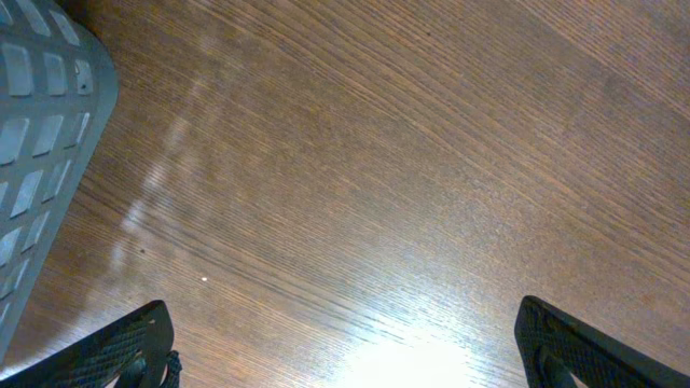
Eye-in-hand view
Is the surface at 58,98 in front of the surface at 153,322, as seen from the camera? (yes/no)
No

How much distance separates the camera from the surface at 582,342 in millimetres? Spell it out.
Seventy-one millimetres

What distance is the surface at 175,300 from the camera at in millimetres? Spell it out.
Two hundred seventy-nine millimetres

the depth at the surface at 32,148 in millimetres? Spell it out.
One hundred sixty-two millimetres

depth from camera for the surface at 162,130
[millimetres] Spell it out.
Two hundred forty-five millimetres

